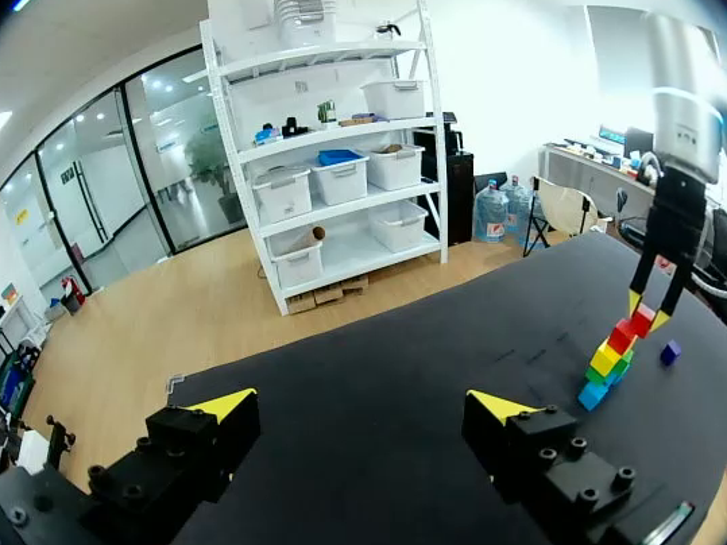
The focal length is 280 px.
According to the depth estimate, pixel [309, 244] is 154 cm from the camera.
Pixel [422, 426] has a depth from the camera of 31 cm.
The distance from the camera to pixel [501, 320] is 44 cm.
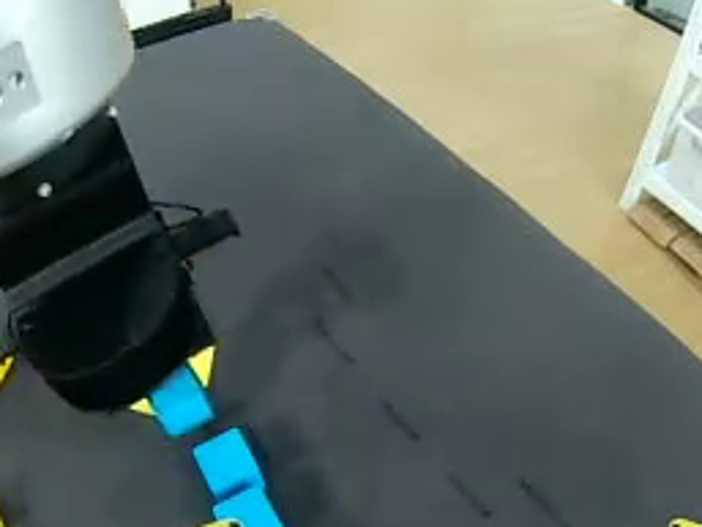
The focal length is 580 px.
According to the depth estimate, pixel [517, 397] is 37 cm from the camera.
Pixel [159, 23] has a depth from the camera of 202 cm.
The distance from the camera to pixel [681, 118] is 132 cm.
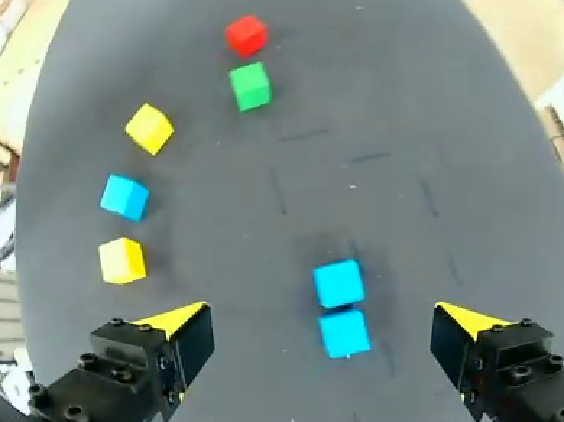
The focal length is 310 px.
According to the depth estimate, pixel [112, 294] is 25 cm from the camera.
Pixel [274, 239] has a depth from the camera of 26 cm.
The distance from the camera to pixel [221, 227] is 26 cm.
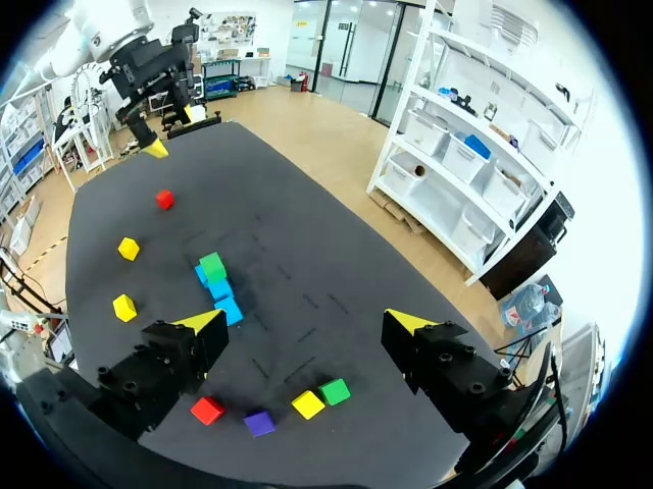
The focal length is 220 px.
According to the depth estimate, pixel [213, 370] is 24 cm from the camera.
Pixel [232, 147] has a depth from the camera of 59 cm.
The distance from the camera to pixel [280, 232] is 41 cm.
